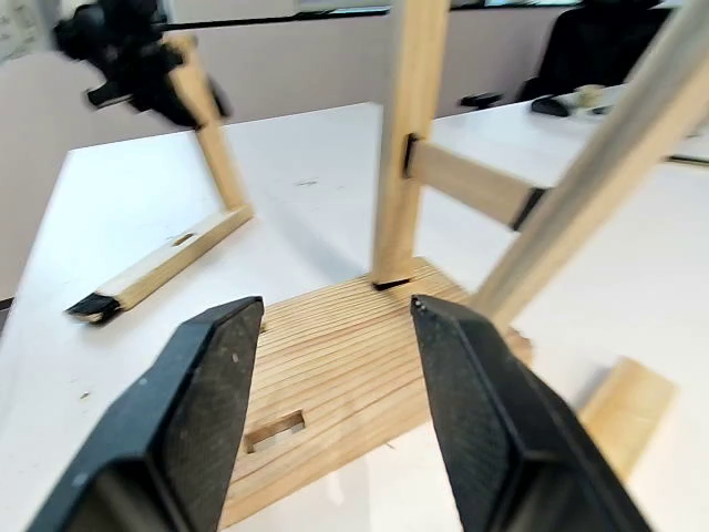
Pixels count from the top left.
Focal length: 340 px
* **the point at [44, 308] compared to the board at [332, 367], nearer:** board at [332, 367]
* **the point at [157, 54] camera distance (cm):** 28.3
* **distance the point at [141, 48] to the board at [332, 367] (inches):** 11.8
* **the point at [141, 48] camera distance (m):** 0.274
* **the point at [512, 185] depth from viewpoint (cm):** 19.8
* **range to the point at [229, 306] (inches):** 3.5
